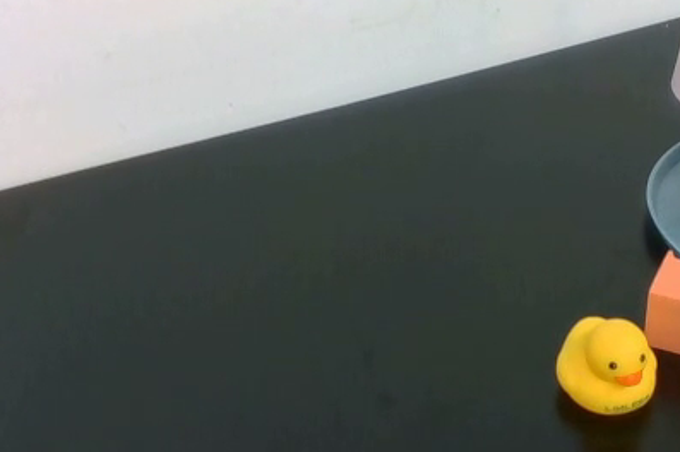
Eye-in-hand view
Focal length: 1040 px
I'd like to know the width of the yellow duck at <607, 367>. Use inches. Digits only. 1.8
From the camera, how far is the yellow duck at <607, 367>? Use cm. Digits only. 47.7
